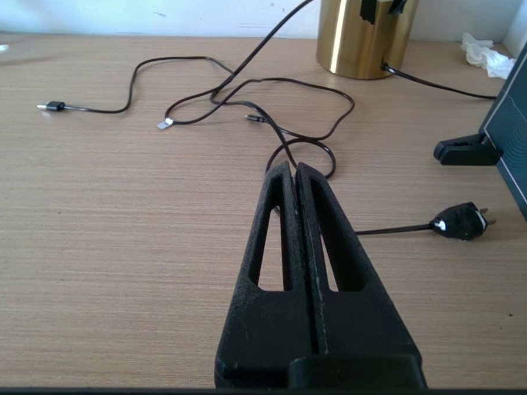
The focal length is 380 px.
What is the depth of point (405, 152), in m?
0.419
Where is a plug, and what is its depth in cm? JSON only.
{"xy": [460, 222], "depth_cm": 33.7}
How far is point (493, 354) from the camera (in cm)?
27.5
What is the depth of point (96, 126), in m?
0.438
